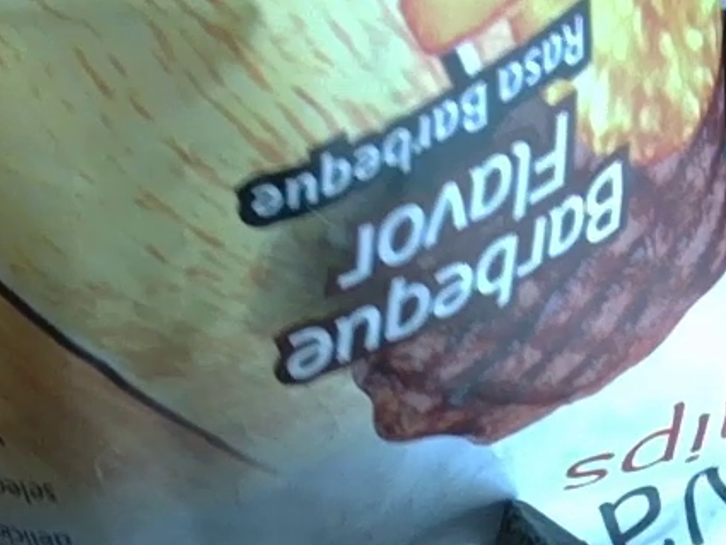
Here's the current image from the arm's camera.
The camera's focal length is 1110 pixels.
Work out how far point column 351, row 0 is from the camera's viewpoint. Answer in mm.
90 mm

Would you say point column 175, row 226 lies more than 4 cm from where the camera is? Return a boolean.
True

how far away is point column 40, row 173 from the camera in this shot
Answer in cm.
9.0 cm

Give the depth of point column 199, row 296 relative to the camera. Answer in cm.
9.8 cm

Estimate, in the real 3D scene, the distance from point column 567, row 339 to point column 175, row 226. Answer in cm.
4.5 cm

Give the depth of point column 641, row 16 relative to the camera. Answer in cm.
10.7 cm

